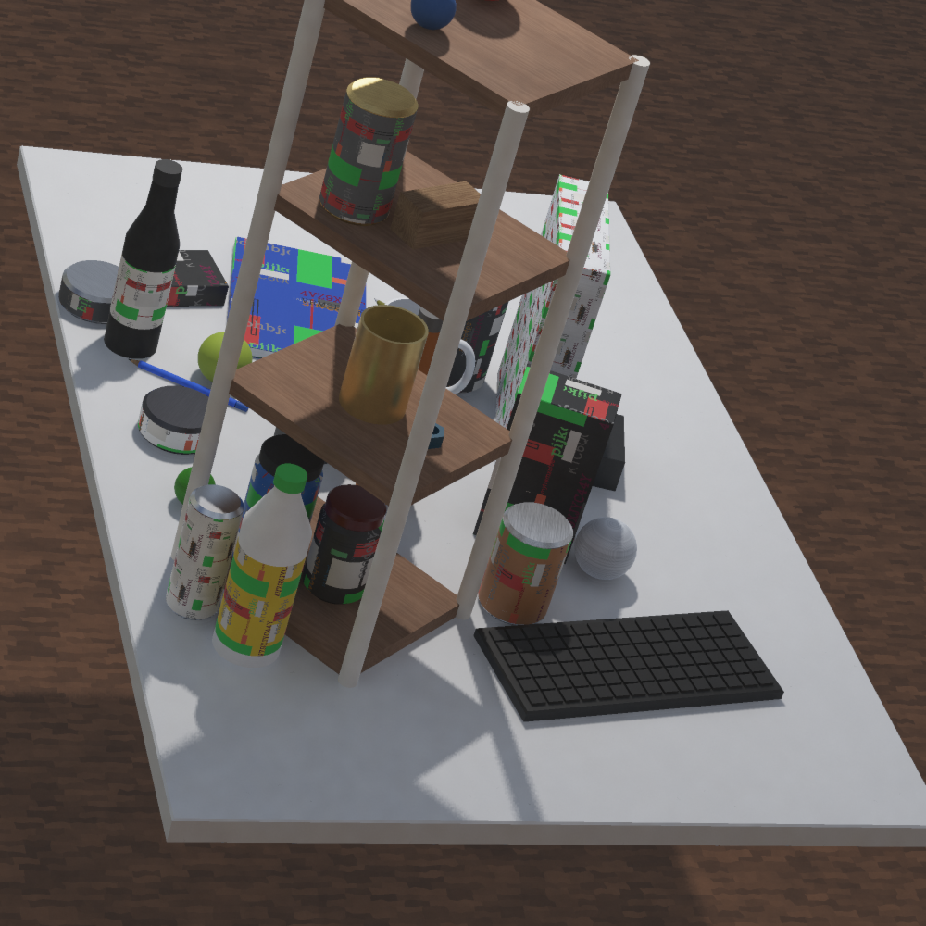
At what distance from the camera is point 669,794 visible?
263.7 centimetres

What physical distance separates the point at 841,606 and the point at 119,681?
1300mm

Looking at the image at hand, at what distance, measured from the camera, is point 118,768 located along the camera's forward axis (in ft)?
12.563

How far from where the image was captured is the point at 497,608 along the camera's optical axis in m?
2.782

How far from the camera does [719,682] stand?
277.3cm

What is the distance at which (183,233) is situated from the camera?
3253 mm

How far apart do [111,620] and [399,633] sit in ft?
4.779

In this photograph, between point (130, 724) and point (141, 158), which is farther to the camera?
point (130, 724)

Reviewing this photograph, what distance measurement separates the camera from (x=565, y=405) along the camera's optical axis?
9.194ft

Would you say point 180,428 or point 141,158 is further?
point 141,158

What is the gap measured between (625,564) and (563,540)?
0.465 ft

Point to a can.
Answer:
[88,290]

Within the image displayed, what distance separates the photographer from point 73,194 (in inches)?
128.42

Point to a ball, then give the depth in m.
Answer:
[606,548], 2.852 m

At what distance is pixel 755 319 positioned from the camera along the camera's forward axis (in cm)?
531.4

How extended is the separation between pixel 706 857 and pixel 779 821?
1.365m

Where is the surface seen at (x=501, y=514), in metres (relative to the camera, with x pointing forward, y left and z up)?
(2.705, -0.038, -0.051)

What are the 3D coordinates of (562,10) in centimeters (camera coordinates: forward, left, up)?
(625.1, -22.9, 104.1)

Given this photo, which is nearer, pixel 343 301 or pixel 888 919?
pixel 343 301
